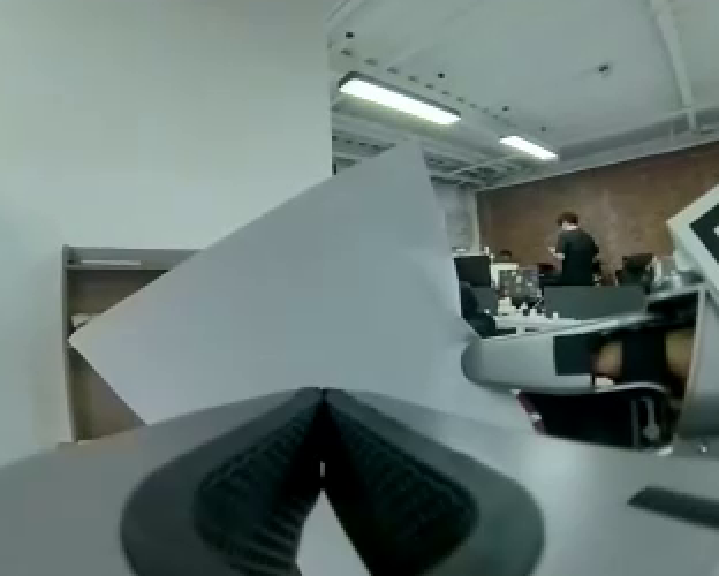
From this vantage point, how far off is point <521, 44>? Round it. Reply in plain English.
=> Along the camera's viewing axis, point <521, 44> is 85 inches out.
What's the camera-distance offset of point <169, 164> beyond point <547, 388>? Round it. Reply in plain English.
=> The front-to-back separation from point <547, 388> back to point <169, 164> is 33 inches.
What's the range from the camera to point <307, 127>? Round it. Reply in plain English.
=> Point <307, 127> lies at roughly 52 inches from the camera.
Distance from camera to point <70, 268>: does it exceed 60 inches?
=> no
Distance of point <381, 312> from the lens? Round it. Reply in plain English.
=> Looking through the camera, point <381, 312> is about 8 inches away.
From this vantage point, how far off is point <148, 194>? Round it. Reply in plain English.
=> From where the picture was taken, point <148, 194> is about 38 inches away.
Quick check: how far is point <169, 164> from point <70, 268>? Round it. Reply in plain English.
=> The distance separating point <169, 164> and point <70, 268> is roughly 19 inches.
